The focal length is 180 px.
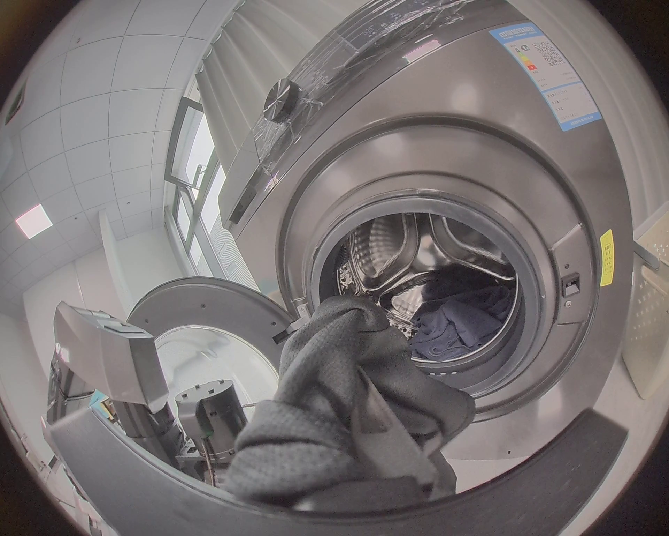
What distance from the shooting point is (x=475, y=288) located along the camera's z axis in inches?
15.00

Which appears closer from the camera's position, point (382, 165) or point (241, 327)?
point (382, 165)

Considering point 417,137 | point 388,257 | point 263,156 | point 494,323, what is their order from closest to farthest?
point 417,137 < point 263,156 < point 494,323 < point 388,257

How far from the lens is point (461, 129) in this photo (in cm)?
11.0

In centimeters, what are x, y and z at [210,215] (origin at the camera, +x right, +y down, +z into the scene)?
(-166.7, -69.0, 207.1)

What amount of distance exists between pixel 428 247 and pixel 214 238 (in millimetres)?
2642

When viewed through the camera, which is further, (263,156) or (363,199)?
(263,156)

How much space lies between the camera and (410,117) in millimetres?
126

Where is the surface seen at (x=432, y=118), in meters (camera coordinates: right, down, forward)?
(0.084, -0.130, 0.117)

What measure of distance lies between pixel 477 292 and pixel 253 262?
1.657 feet

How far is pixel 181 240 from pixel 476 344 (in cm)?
417.5

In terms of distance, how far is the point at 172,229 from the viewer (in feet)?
8.883

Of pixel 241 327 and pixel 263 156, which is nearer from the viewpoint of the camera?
pixel 263 156

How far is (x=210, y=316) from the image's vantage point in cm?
26.8

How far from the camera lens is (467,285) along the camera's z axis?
0.394 m

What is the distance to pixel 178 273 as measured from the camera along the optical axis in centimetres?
278.4

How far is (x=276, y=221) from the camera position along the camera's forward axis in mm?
273

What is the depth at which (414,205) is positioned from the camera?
6.27 inches

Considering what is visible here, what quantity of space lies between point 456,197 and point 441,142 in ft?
0.168

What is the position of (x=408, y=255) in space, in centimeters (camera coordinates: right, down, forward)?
(19.6, -3.1, 46.3)

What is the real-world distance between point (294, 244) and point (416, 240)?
0.311 m

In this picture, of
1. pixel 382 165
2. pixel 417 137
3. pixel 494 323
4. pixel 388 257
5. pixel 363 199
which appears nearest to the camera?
pixel 417 137

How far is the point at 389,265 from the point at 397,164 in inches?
15.06
